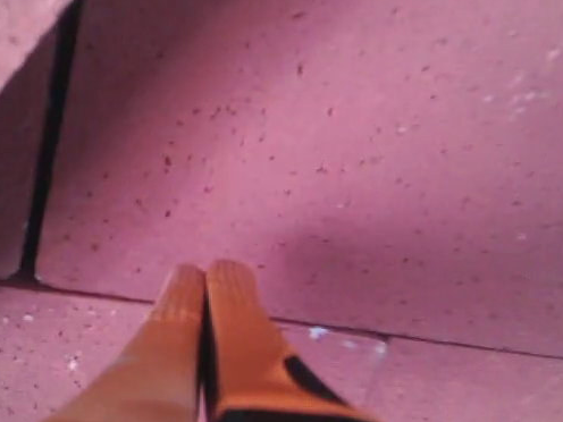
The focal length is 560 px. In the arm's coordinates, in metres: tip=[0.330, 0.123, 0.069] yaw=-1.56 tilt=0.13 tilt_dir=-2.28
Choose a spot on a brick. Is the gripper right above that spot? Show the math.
Brick: pixel (332, 103)
Going straight down, the gripper lands at: (194, 213)
Gap right in the picture ≈ 0.036 m
Gap up in the picture ≈ 0.031 m
Picture right, in the arm's axes = (cos(yaw), sin(yaw)) = (cos(-1.56), sin(-1.56)) = (0.011, -1.000)
Picture up, in the arm's axes = (-sin(yaw), cos(yaw)) = (1.000, 0.011)
Move = gap right × picture right + gap up × picture up = 0.036 × (0.011, -1.000) + 0.031 × (1.000, 0.011) = (0.031, -0.036) m
Target = tip + move = (0.330, 0.123) + (0.031, -0.036) = (0.361, 0.087) m
Distance to move = √(0.031² + (-0.036)²) = 0.048 m
Lined up (within 0.02 m)? 0.048 ≥ 0.02, so no
